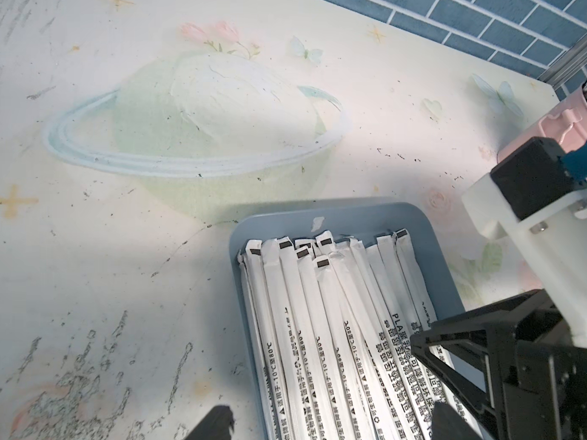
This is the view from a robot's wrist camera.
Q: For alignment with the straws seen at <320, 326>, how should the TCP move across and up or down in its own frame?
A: Left 0.8 centimetres, down 6.7 centimetres.
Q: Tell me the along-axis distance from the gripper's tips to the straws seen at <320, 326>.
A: Approximately 11.2 centimetres.
